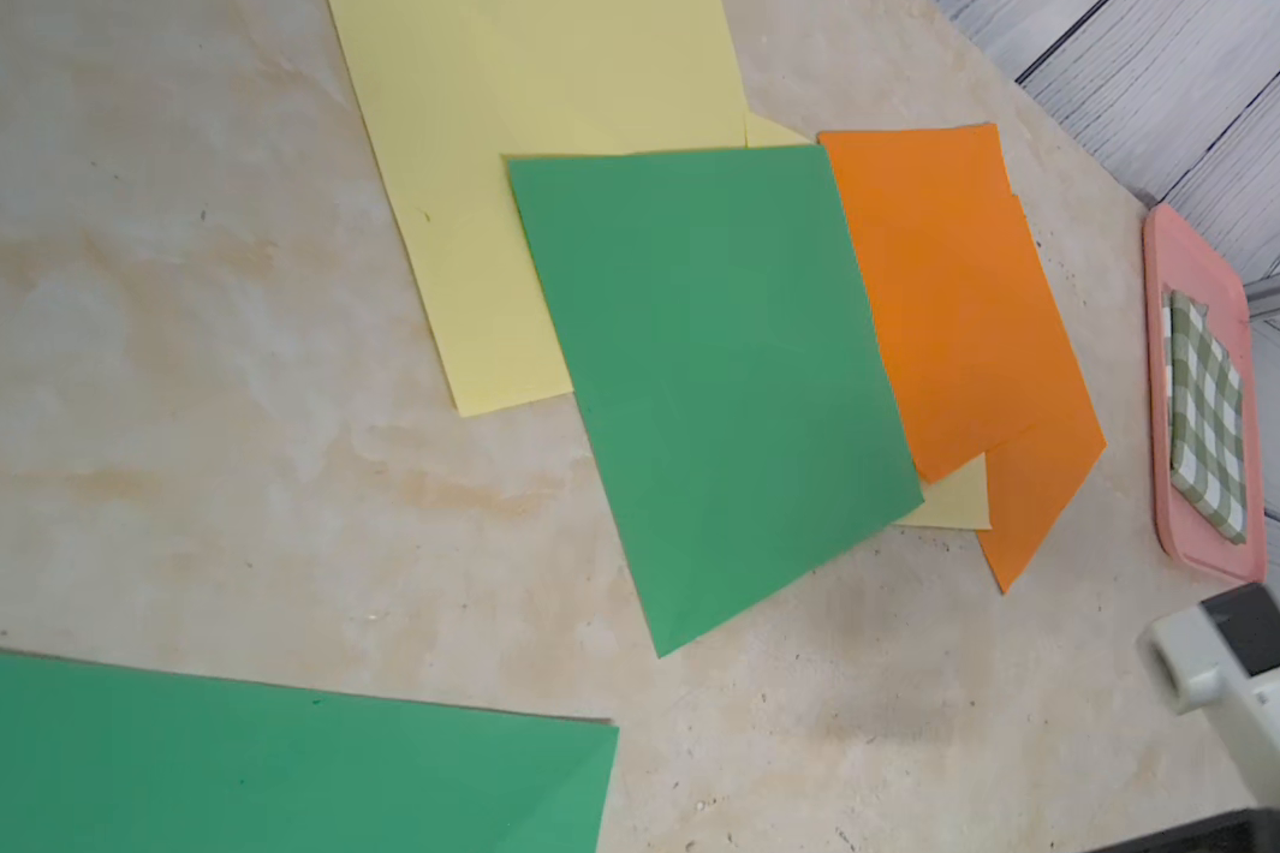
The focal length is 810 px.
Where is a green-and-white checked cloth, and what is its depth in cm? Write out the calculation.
Position in the image: (1204, 376)
Edges: (1201, 303), (1210, 520)
Span in the image = sqrt((1210 - 1201)^2 + (520 - 303)^2) = 217 px
Physical span ≈ 19.2 cm
Depth = focal length * physical span / span in the image = 810 * 19.2 / 217 = 71.7 cm
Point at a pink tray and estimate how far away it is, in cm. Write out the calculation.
Position in the image: (1180, 262)
Edges: (1191, 227), (1212, 572)
Span in the image = sqrt((1212 - 1191)^2 + (572 - 227)^2) = 346 px
Physical span ≈ 30.0 cm
Depth = focal length * physical span / span in the image = 810 * 30.0 / 346 = 70.2 cm
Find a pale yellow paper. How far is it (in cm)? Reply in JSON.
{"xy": [531, 22], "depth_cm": 32.4}
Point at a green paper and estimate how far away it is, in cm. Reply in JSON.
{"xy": [700, 276], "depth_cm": 36.5}
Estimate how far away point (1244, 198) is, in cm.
74.3
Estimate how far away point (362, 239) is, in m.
0.268
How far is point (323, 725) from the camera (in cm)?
24.0
